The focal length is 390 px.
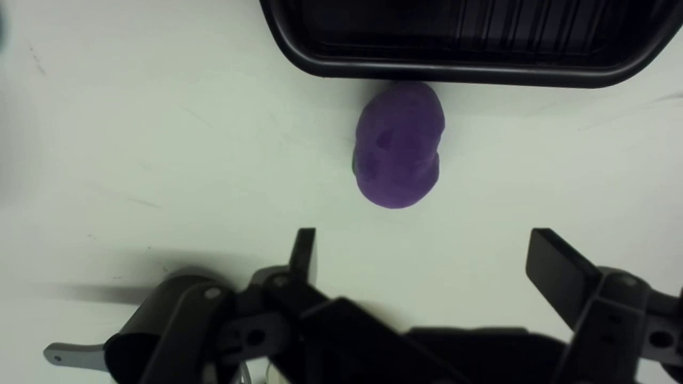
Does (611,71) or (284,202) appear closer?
(611,71)

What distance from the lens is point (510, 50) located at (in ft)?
0.85

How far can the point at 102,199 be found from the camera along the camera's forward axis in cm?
35.6

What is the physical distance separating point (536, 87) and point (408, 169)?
4.51 inches

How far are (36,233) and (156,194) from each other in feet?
0.47

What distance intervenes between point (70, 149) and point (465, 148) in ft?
1.07

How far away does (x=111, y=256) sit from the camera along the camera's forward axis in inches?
15.40

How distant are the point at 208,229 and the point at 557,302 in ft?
0.99

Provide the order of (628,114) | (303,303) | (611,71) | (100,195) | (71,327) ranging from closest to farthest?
(303,303) → (611,71) → (628,114) → (100,195) → (71,327)

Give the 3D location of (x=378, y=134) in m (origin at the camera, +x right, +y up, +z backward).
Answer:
(0.022, 0.038, -0.250)

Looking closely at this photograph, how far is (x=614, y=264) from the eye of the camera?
0.35 meters

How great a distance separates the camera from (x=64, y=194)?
35.7cm

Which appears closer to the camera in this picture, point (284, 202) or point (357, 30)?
point (357, 30)

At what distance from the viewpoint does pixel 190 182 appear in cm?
33.9

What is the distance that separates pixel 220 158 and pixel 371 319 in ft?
0.87

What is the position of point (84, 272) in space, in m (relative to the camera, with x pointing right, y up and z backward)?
(-0.268, -0.081, -0.406)

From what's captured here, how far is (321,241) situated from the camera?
361 mm

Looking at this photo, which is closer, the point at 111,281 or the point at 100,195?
the point at 100,195

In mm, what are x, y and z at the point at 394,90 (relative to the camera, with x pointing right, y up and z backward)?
(34, 70, -267)

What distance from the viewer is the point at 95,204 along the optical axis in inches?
14.15

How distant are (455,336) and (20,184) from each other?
0.41 metres

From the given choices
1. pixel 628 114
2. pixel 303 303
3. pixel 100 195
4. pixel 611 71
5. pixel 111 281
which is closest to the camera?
pixel 303 303

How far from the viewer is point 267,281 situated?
0.374ft
